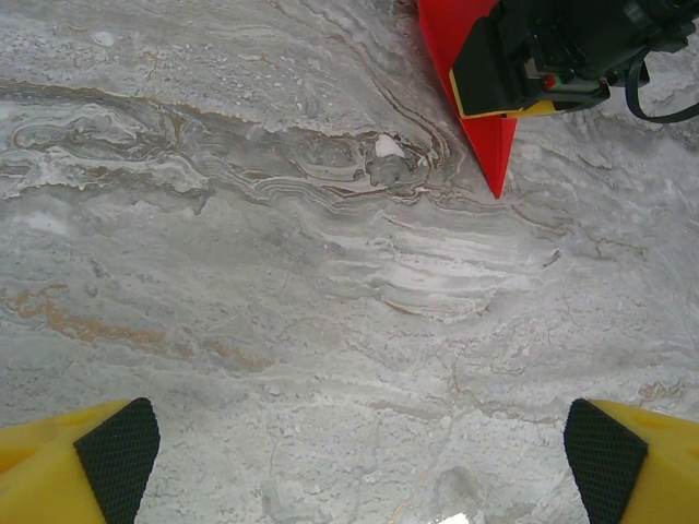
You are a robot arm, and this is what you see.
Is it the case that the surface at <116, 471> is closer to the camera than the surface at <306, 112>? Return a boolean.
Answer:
True
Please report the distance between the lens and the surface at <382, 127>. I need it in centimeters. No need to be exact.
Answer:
About 30 cm
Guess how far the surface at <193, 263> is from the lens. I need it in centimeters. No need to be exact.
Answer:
About 22 cm
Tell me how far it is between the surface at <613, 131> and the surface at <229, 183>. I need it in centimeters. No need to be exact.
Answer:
About 36 cm
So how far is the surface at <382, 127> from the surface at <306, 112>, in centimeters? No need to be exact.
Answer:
About 5 cm
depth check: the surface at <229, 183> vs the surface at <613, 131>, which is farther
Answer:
The surface at <613, 131>
